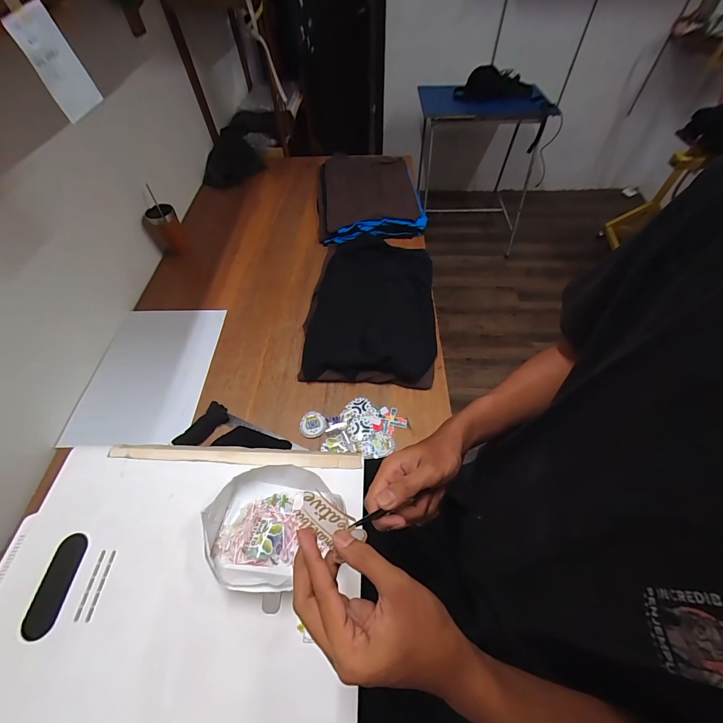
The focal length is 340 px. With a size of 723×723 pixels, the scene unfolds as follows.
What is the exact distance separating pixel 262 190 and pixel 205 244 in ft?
1.18

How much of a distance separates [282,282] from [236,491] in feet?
2.37

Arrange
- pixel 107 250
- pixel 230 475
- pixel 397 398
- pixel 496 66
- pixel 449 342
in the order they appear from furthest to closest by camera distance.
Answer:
1. pixel 496 66
2. pixel 449 342
3. pixel 107 250
4. pixel 397 398
5. pixel 230 475

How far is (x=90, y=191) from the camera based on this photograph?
0.88 meters

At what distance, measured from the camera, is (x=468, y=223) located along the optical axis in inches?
96.58

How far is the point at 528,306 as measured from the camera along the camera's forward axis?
206.5 centimetres

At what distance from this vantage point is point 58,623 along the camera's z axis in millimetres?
443

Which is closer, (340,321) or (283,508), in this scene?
(283,508)

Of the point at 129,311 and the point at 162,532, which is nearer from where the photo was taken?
the point at 162,532

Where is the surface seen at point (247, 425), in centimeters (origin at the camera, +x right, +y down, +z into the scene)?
(-26.3, 14.7, 77.5)

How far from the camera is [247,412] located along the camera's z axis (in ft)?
2.60

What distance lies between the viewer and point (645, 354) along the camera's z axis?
0.26m

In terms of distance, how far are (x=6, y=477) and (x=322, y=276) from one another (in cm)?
90.3

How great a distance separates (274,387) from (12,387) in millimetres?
578

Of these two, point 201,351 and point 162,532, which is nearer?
point 162,532

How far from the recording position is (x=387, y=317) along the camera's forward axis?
978mm

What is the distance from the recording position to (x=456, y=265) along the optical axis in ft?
7.52

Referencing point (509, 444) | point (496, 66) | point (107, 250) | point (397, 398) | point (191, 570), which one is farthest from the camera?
point (496, 66)

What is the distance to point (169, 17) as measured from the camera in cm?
114.6

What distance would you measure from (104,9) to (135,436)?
0.98 m

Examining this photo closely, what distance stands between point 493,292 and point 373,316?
1466 mm

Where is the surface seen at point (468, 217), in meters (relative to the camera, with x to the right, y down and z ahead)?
(0.780, -1.052, 2.453)

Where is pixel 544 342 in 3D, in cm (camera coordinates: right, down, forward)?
(102.8, -10.5, 187.9)
